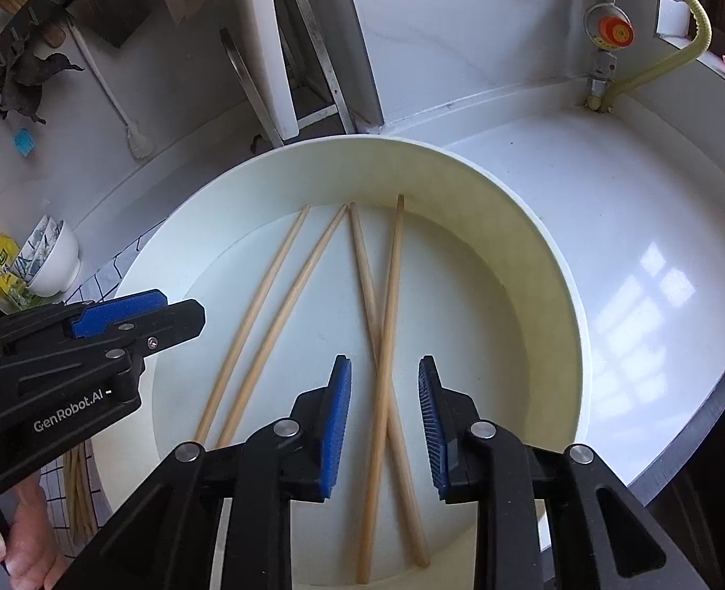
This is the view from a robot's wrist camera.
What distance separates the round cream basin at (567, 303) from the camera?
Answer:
11.3 cm
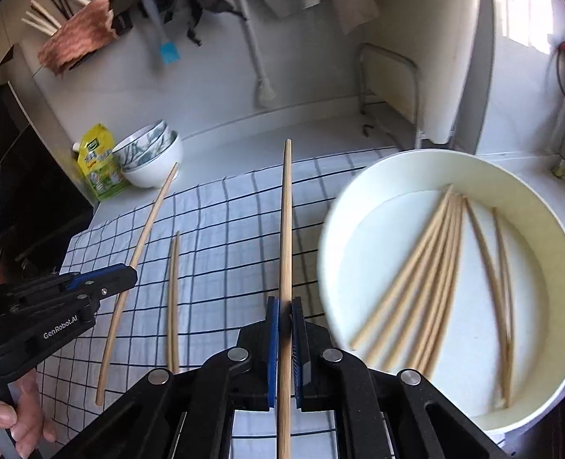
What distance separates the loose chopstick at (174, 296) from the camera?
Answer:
28.3 cm
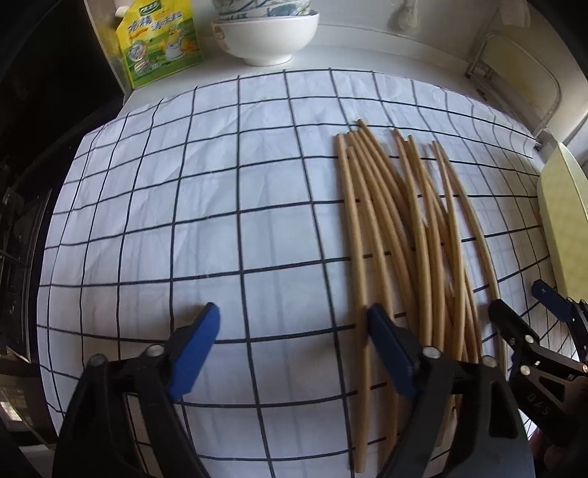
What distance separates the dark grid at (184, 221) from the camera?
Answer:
13.8 cm
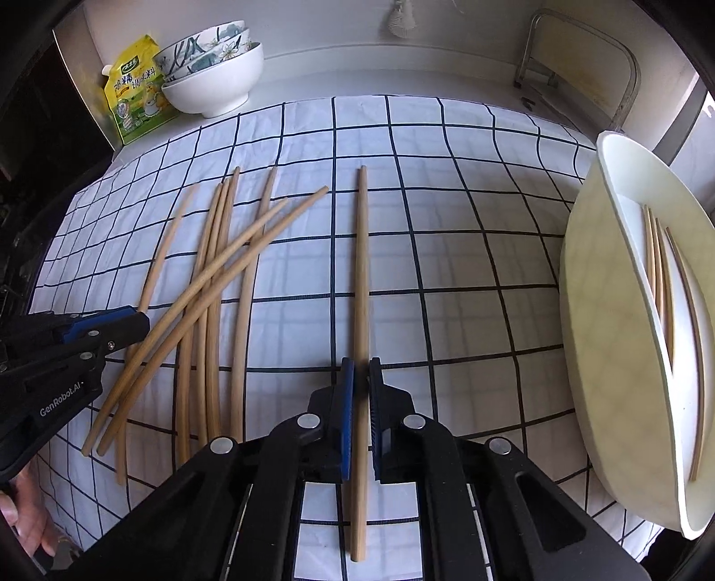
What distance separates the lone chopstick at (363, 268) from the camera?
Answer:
14.9 cm
